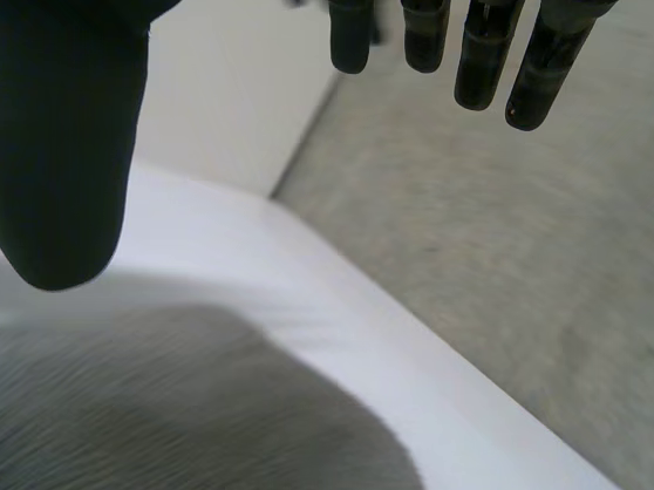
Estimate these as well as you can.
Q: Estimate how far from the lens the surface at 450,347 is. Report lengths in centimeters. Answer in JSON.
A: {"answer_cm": 67.3}
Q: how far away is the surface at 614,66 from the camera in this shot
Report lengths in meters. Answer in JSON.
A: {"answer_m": 0.598}
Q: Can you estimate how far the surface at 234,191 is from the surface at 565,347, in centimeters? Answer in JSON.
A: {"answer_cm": 60.0}
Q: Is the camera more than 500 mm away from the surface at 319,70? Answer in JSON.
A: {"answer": true}
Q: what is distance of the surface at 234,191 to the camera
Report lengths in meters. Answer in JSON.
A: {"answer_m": 0.867}
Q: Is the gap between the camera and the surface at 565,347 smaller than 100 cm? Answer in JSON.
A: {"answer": true}
